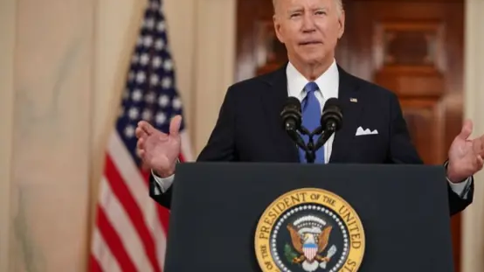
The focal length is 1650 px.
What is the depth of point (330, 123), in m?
3.988
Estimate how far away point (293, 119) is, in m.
3.965
